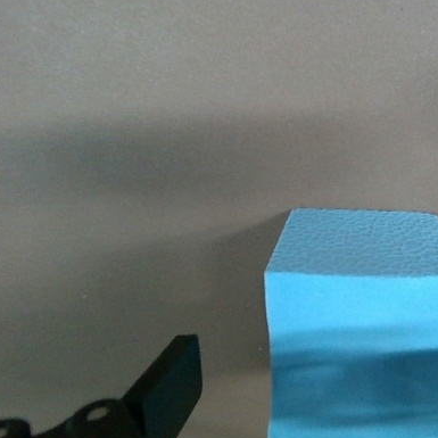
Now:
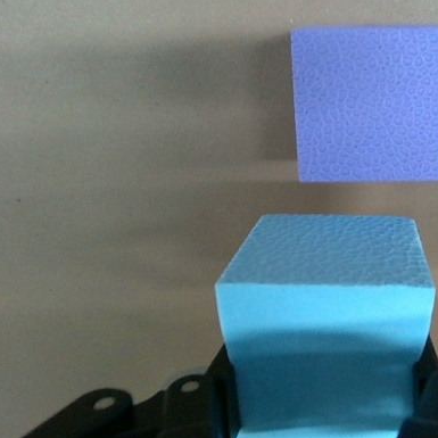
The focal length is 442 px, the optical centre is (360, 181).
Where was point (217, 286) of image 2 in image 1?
moved
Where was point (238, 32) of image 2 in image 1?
out of view
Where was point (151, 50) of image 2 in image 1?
out of view
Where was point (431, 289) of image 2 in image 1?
moved
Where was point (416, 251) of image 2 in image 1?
moved
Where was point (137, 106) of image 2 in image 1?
out of view
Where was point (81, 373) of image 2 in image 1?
out of view
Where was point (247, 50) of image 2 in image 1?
out of view
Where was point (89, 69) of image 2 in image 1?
out of view
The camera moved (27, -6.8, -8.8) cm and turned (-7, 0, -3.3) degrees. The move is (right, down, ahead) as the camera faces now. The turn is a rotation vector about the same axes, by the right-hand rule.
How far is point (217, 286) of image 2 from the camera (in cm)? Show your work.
Same point in image 1: it moved, so can't triangulate
Depth ≈ 11.8 cm
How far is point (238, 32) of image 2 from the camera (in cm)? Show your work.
Same point in image 1: out of view, so can't triangulate
Depth ≈ 21.3 cm
